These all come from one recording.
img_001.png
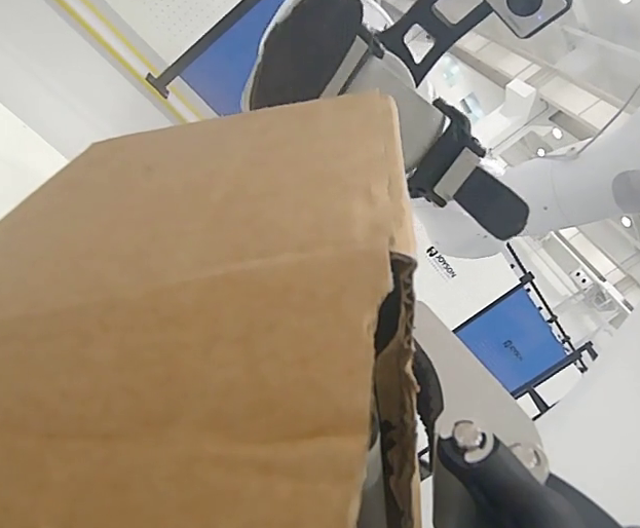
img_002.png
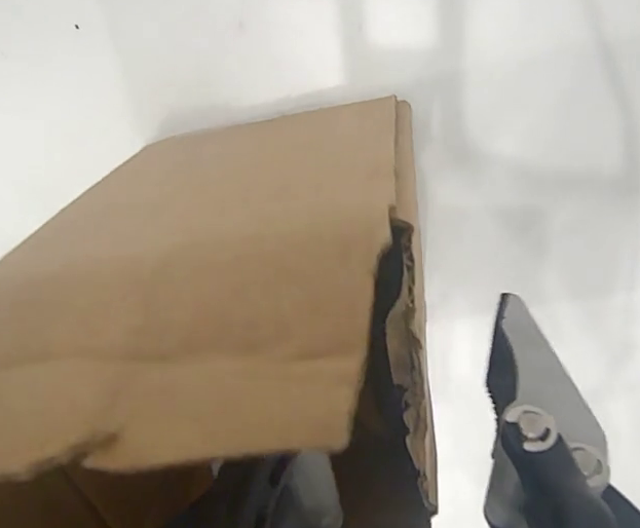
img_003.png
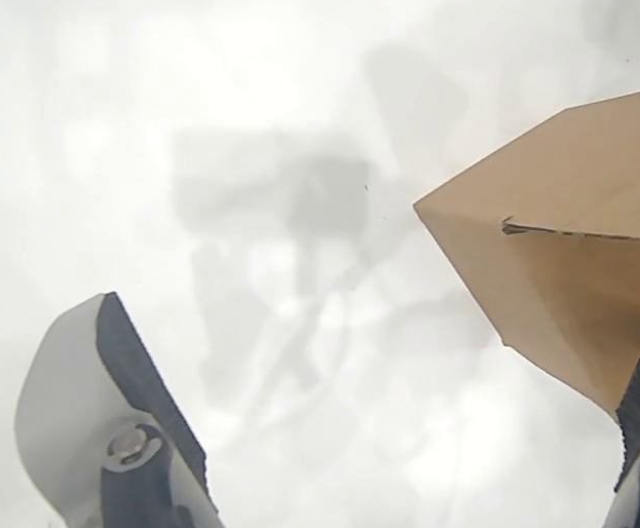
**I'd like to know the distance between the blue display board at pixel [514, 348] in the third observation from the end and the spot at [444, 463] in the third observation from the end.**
A string stretched from the blue display board at pixel [514, 348] in the third observation from the end to the spot at [444, 463] in the third observation from the end would measure 4.11 metres.

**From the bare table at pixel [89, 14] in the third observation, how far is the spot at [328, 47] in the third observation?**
The spot at [328, 47] in the third observation lies at a distance from the bare table at pixel [89, 14] in the third observation of about 0.08 metres.

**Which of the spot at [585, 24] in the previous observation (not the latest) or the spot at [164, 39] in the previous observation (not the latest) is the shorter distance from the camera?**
Of the spot at [585, 24] in the previous observation (not the latest) and the spot at [164, 39] in the previous observation (not the latest), the shallower in depth is the spot at [585, 24] in the previous observation (not the latest).

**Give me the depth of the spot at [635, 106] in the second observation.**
The distance from the camera to the spot at [635, 106] in the second observation is 0.13 metres.

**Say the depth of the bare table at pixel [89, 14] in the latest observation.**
The photo places the bare table at pixel [89, 14] in the latest observation at a depth of 0.18 metres.

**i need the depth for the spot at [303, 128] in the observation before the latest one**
The estimated depth of the spot at [303, 128] in the observation before the latest one from the camera is 0.13 metres.

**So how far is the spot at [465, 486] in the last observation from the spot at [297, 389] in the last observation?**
Between the spot at [465, 486] in the last observation and the spot at [297, 389] in the last observation, the distance is 0.10 metres.

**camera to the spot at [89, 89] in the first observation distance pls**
The distance between the camera and the spot at [89, 89] in the first observation comes out to 2.35 metres.

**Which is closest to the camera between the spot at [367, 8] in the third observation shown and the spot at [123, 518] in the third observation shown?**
Out of the spot at [367, 8] in the third observation shown and the spot at [123, 518] in the third observation shown, closest to the camera is the spot at [123, 518] in the third observation shown.

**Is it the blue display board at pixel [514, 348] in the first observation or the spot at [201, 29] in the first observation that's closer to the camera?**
Between the blue display board at pixel [514, 348] in the first observation and the spot at [201, 29] in the first observation, the one that comes first in depth is the spot at [201, 29] in the first observation.

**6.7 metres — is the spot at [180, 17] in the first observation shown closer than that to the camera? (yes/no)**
yes

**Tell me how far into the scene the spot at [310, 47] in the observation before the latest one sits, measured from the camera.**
The range from the camera to the spot at [310, 47] in the observation before the latest one is 0.14 metres.

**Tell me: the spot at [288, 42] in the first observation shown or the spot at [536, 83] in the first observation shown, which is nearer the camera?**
Of the spot at [288, 42] in the first observation shown and the spot at [536, 83] in the first observation shown, the camera is closer to the spot at [288, 42] in the first observation shown.

